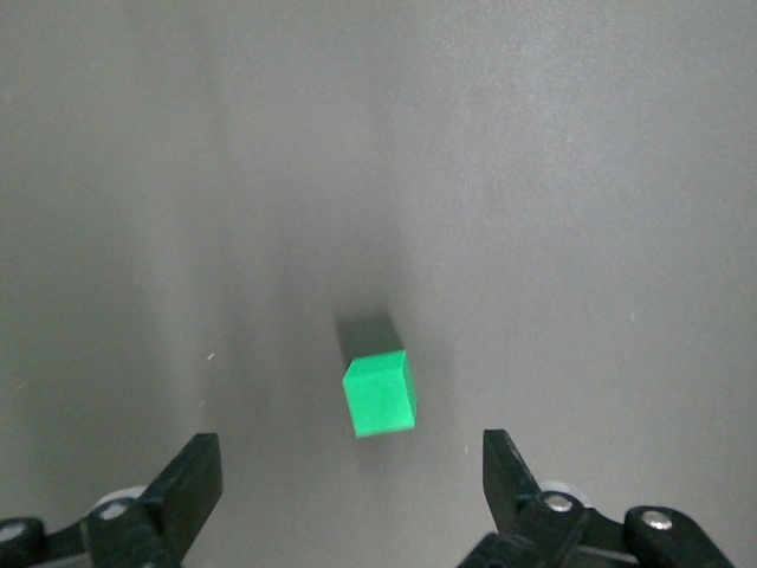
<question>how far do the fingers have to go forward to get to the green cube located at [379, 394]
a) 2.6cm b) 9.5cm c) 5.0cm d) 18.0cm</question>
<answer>b)</answer>
